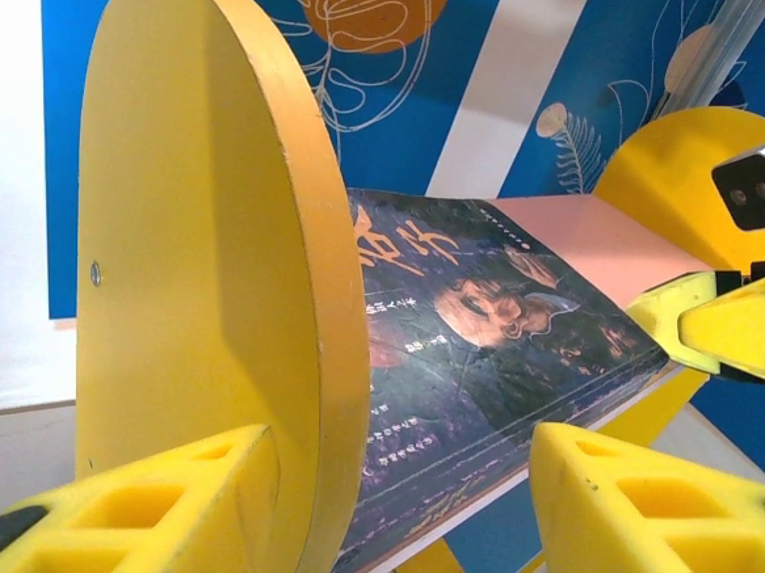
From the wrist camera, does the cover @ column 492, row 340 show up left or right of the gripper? Right.
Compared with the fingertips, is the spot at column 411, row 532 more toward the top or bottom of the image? Bottom.
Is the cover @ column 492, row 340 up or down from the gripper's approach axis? Down.
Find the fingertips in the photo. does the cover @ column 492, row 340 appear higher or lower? Higher.
